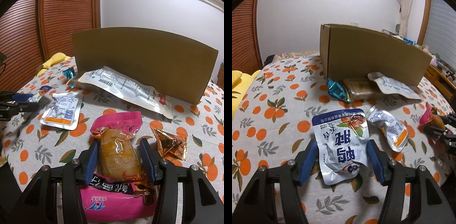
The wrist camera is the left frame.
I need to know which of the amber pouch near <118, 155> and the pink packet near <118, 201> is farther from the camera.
The amber pouch

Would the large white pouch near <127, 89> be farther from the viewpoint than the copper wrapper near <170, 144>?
Yep

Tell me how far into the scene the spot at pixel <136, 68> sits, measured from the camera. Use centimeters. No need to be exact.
19 cm

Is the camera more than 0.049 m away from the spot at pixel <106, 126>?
Yep

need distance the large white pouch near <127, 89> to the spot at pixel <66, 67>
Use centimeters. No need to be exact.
30 cm

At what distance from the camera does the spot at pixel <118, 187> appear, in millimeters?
72 mm

